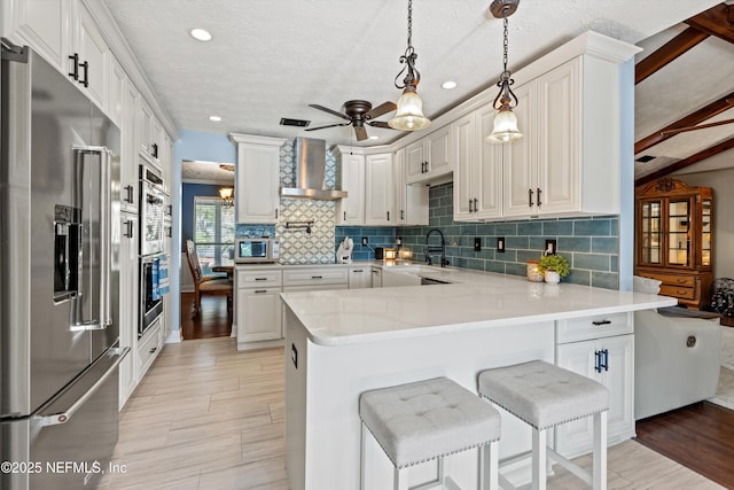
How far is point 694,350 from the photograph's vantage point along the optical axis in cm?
246

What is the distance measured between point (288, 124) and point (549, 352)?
11.1ft

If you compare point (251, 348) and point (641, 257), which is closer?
point (251, 348)

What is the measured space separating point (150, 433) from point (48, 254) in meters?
1.60

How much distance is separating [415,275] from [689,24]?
2.70m

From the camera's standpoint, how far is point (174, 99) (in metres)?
3.23

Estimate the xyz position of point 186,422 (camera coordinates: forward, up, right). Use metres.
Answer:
(2.38, -1.22, -1.24)

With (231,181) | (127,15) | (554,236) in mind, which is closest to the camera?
(127,15)

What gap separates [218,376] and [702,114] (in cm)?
615

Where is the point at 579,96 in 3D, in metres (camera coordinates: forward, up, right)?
(2.08, 0.89, 1.28)

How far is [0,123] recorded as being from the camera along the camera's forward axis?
105 centimetres

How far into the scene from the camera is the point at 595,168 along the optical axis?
6.94 ft

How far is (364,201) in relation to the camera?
4.68 m

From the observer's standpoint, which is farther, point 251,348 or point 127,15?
point 251,348

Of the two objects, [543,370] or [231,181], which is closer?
[543,370]

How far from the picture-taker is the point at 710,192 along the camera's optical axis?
5809 mm

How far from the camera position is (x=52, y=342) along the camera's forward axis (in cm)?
121

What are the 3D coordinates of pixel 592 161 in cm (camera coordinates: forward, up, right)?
(211, 51, 137)

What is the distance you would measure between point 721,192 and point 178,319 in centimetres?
861

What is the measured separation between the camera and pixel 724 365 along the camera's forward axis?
331cm

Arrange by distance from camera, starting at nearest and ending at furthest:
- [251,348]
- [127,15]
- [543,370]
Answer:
[543,370] → [127,15] → [251,348]

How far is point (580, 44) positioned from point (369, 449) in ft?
8.02

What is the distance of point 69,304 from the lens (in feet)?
4.33
